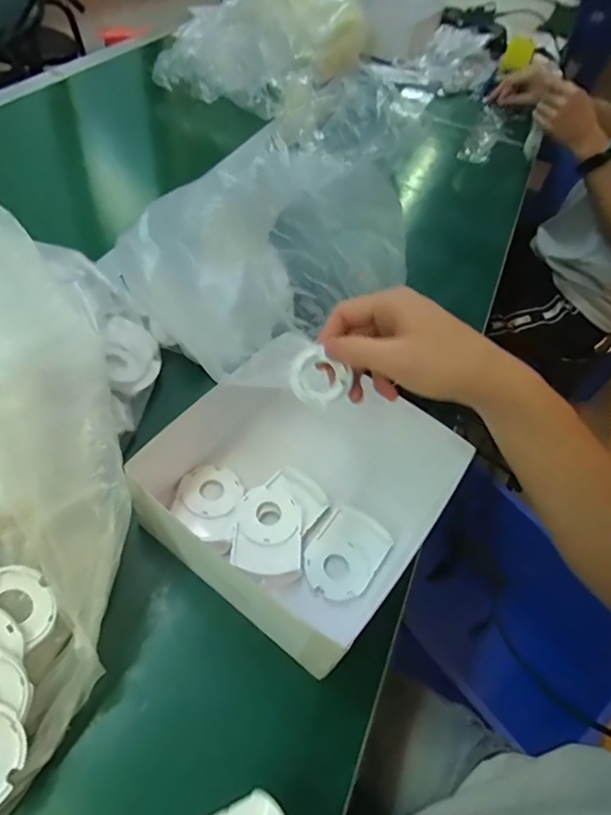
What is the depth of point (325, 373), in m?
0.350
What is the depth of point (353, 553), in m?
0.427
